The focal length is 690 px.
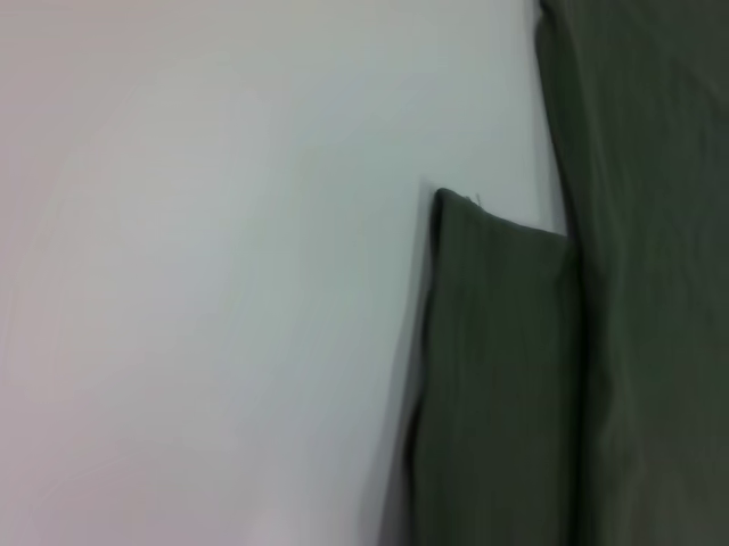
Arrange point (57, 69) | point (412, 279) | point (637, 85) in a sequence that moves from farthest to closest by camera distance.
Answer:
point (637, 85), point (412, 279), point (57, 69)

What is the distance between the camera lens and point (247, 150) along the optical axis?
0.203m

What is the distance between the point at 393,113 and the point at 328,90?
0.029 metres

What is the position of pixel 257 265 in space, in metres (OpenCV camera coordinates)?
(-0.027, -0.003, 0.192)

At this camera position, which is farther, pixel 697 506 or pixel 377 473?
pixel 697 506

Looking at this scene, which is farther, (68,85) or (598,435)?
(598,435)

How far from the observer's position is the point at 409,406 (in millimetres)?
210

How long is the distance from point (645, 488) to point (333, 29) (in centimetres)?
20.3

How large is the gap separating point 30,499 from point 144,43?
0.121 metres

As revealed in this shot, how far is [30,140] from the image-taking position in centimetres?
16.3

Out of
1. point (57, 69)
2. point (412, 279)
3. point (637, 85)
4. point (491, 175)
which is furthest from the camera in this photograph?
point (637, 85)

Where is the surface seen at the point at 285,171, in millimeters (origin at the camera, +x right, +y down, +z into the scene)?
(-21, -32, 209)

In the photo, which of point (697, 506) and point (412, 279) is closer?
point (412, 279)

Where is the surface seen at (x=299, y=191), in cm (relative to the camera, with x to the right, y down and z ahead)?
(-1.7, -2.6, 21.0)

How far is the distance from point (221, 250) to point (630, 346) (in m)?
0.186

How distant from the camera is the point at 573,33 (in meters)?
0.351

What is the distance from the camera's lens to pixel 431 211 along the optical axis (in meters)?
0.246

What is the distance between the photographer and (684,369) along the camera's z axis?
1.029 ft

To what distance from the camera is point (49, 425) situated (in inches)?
5.76

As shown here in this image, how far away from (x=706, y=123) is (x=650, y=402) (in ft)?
0.738

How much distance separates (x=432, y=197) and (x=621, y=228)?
0.119 m

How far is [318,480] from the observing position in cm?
18.2

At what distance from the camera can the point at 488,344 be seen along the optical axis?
0.241m
